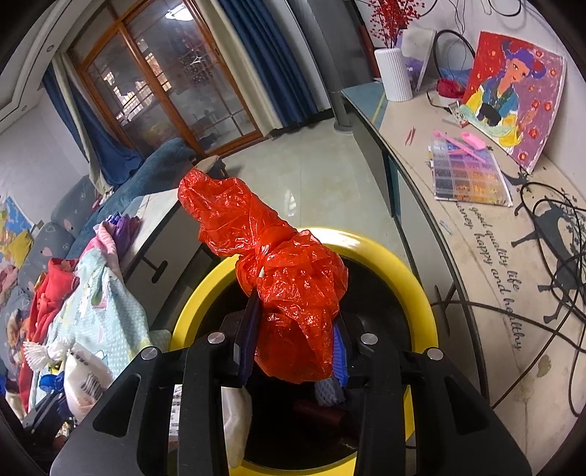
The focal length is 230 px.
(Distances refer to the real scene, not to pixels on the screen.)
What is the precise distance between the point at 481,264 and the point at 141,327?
0.419 meters

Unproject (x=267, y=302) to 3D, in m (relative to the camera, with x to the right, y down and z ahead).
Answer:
(-0.010, 0.027, 0.095)

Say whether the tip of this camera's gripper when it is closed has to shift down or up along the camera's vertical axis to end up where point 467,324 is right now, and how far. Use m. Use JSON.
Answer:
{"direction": "down", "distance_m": 0.067}

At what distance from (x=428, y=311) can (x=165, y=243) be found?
88.4 cm

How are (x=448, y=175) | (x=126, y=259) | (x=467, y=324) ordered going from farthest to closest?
(x=126, y=259) > (x=448, y=175) > (x=467, y=324)

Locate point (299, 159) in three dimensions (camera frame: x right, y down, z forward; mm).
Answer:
(57, -556, 1474)

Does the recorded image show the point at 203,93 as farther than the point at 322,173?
Yes

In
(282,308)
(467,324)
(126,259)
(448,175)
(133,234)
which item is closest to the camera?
(282,308)

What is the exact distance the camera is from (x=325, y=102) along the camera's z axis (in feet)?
5.465

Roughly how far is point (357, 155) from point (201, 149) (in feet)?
5.872

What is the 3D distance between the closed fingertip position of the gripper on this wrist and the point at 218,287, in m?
0.163

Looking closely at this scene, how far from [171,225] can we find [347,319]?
876mm

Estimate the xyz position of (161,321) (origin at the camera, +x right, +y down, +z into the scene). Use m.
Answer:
(-0.536, 0.336, 0.777)

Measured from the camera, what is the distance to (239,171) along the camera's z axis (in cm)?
173.6

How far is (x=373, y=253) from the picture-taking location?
0.644 feet

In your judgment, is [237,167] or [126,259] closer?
[126,259]

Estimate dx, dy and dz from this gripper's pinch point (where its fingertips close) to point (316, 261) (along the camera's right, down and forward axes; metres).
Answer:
(0.010, -0.027, -0.026)

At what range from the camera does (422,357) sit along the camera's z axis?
0.203 ft

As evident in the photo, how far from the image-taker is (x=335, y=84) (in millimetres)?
1234

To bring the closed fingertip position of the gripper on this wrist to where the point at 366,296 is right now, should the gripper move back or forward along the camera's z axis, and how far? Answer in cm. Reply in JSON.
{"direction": "forward", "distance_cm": 9.6}

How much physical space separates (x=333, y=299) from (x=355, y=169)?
1.202m

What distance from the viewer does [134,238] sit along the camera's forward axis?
2.402ft

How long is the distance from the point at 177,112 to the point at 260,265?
2.512m

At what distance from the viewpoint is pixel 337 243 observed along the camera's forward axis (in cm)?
22.4

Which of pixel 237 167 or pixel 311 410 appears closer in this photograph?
pixel 311 410

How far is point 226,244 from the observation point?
0.422ft

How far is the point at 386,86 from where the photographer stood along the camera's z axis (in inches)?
22.97
